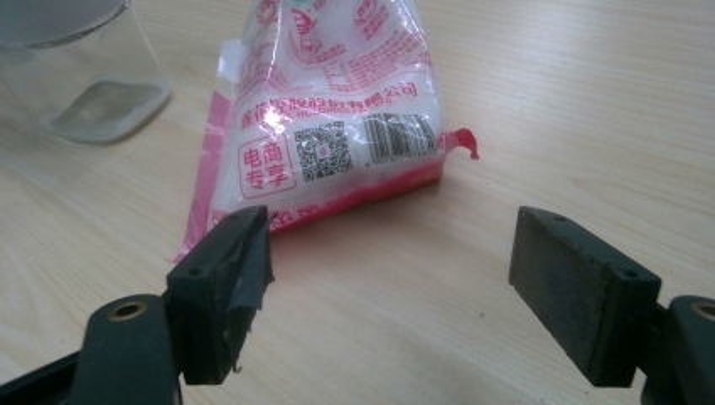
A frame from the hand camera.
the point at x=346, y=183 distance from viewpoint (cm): 16
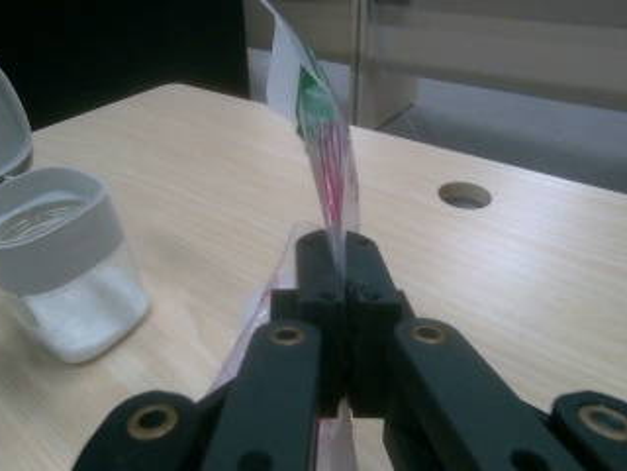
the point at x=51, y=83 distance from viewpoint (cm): 85
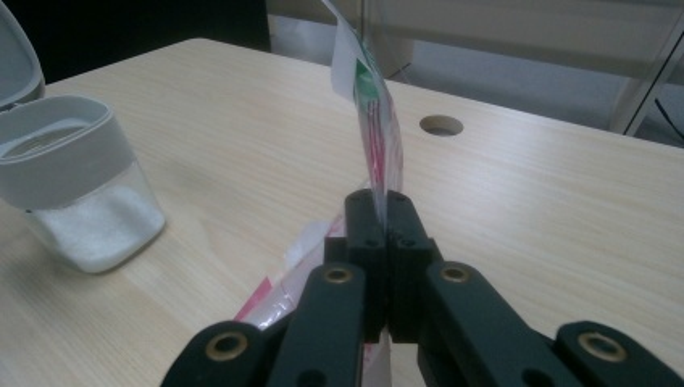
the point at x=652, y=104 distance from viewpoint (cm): 130
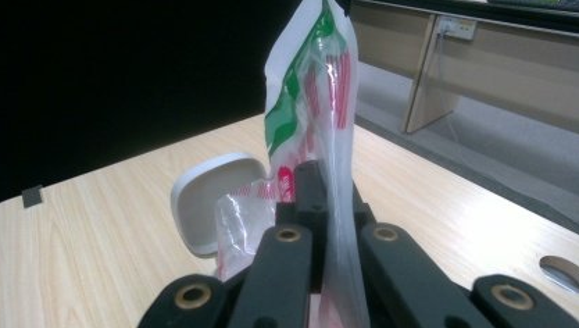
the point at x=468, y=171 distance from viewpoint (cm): 159
